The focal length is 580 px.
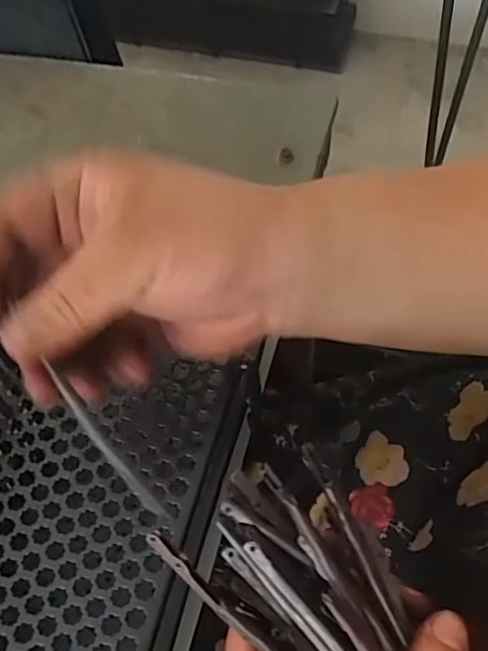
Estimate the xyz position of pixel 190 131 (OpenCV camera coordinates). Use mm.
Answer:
(-43, -154, 526)

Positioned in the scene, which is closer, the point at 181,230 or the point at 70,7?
the point at 181,230

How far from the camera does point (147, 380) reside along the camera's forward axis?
24.6 centimetres

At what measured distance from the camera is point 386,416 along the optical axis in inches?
15.04

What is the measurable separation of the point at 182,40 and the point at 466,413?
1.290 metres

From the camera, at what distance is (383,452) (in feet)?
1.197

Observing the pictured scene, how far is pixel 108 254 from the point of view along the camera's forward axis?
0.701 feet

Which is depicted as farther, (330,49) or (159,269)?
(330,49)

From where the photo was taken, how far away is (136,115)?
21.27 inches

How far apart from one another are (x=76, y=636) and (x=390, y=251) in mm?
209

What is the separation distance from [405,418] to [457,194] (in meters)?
0.157

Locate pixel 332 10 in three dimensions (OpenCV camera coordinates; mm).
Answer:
(191, -641, 1377)

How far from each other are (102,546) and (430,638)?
0.473 ft

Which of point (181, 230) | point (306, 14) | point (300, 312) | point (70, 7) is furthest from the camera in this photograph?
point (306, 14)

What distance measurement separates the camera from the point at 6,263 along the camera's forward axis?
23.1 cm

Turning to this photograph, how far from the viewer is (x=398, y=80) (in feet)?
4.718

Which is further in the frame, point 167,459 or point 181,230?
point 167,459

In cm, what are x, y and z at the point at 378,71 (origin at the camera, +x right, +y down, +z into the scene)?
(30.4, -54.5, 142.5)

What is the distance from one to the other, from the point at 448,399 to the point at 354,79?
1.169 m

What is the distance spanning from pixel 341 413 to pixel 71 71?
1.321 ft

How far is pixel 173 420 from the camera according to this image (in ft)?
0.912

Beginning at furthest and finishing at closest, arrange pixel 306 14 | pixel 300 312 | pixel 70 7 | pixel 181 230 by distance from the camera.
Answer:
1. pixel 306 14
2. pixel 70 7
3. pixel 300 312
4. pixel 181 230

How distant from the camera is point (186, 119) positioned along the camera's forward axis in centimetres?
52.7
